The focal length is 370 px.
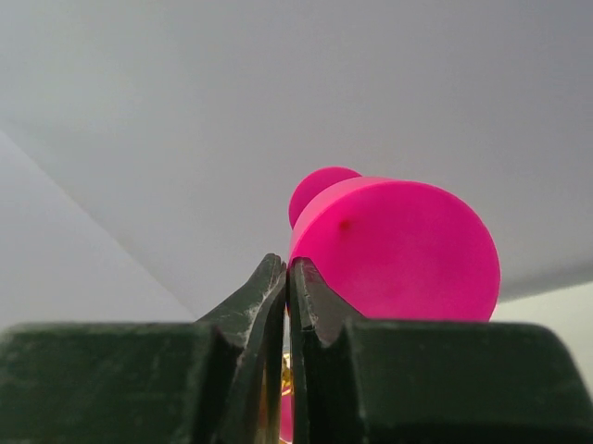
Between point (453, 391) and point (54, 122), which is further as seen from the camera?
point (54, 122)

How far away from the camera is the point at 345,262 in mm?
154

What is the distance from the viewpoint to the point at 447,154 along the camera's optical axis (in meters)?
0.61

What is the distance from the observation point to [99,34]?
0.63m

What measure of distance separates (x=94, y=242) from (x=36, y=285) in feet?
0.55

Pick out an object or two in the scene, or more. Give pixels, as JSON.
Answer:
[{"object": "glass", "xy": [398, 250]}]

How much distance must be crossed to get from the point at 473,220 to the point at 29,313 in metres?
0.90

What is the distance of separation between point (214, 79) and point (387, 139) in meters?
0.32

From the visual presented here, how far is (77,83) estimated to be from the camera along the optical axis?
705 mm

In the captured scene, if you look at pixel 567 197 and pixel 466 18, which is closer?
pixel 466 18

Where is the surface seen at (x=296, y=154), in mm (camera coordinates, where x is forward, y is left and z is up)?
(681, -4, 120)

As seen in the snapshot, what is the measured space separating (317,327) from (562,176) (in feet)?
2.17

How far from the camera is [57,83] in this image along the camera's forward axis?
71.6 cm

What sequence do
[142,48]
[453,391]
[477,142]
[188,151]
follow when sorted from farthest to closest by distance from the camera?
[188,151] → [142,48] → [477,142] → [453,391]

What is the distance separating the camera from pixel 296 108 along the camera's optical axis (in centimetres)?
63.0

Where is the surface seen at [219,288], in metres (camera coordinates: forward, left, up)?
(0.969, 0.200, -0.184)

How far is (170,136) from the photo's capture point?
72.5cm

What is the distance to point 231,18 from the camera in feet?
1.87
